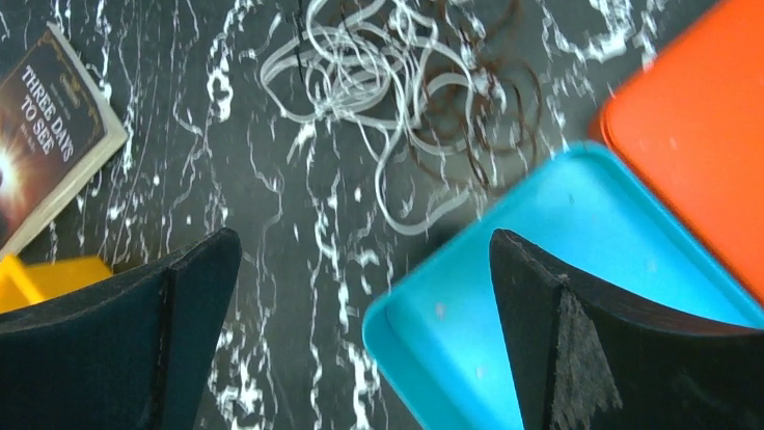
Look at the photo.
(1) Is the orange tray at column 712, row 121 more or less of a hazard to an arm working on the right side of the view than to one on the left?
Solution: more
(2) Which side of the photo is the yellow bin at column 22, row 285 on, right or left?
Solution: left
